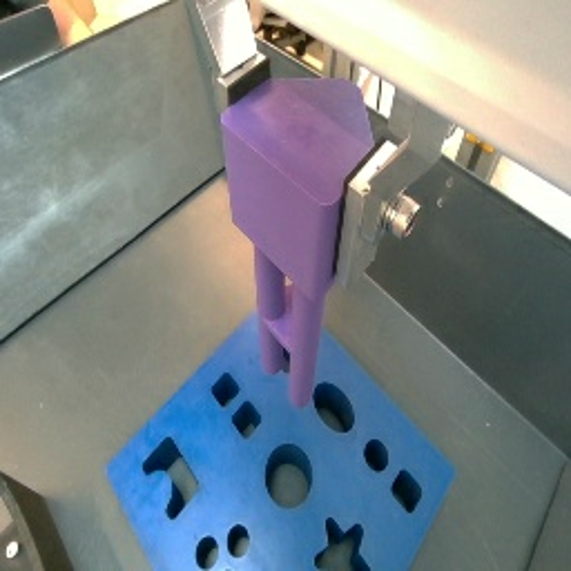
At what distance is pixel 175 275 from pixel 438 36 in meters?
0.460

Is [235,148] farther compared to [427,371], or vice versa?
[427,371]

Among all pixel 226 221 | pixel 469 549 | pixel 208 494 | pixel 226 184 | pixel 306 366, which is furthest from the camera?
pixel 226 184

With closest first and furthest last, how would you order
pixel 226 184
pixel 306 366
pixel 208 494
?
pixel 306 366, pixel 208 494, pixel 226 184

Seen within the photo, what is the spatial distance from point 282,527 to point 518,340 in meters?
0.284

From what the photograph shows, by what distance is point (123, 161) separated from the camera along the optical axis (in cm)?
51.1

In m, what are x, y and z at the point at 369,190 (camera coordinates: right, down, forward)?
(0.028, -0.022, 0.109)

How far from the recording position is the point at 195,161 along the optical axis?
1.862ft

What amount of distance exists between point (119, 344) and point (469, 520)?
424 millimetres

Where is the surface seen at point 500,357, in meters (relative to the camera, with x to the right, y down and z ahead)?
(0.250, 0.061, 0.389)

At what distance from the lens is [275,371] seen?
229 millimetres

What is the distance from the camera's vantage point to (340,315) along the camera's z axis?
0.460 m

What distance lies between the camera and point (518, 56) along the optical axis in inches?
2.41

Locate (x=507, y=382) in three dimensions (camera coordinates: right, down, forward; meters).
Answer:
(0.262, 0.084, 0.395)

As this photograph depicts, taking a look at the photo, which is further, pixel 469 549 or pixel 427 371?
pixel 427 371

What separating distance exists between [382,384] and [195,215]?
1.095 ft

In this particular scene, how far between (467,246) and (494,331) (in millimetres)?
81

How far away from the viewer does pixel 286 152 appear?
0.122 m

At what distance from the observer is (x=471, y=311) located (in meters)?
0.392

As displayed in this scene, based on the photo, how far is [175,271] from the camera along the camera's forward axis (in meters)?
0.495

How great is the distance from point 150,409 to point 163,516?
11.7cm

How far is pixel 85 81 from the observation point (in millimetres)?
474

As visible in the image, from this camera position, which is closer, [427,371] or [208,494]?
[208,494]
